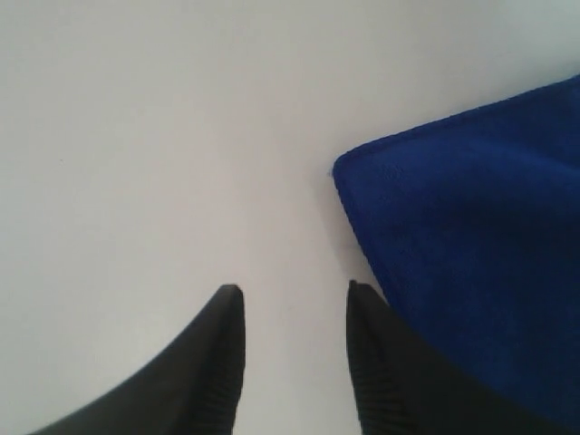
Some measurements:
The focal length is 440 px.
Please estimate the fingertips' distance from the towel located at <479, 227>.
0.114 metres
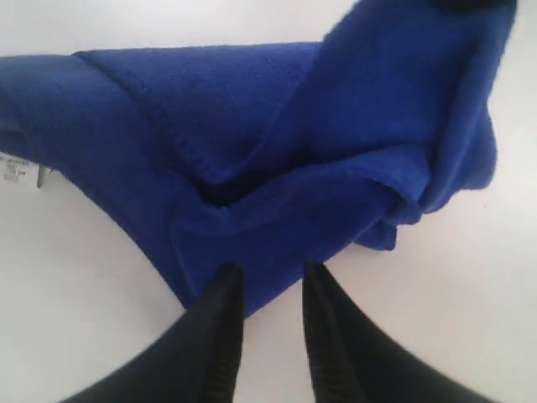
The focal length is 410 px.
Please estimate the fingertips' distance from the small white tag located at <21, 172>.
0.147 metres
